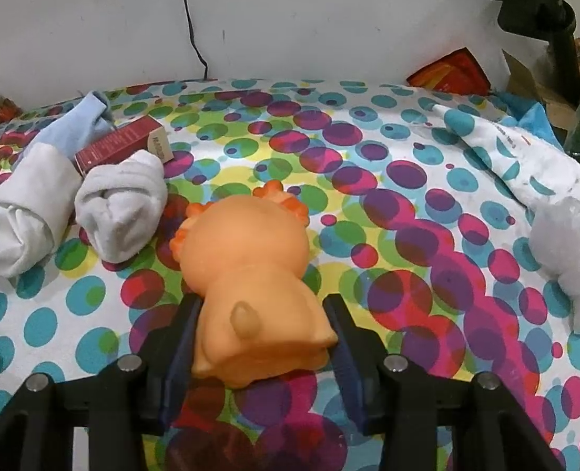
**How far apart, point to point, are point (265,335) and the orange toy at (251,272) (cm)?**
Around 2.2 cm, point to point.

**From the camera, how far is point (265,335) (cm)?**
About 8.6 cm from the camera.

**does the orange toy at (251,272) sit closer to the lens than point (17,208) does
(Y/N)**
Y

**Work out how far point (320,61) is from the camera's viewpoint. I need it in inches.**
The depth is 11.0 in.

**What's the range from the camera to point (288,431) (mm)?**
I'd estimate 109 mm.

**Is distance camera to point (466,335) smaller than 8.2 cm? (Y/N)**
N

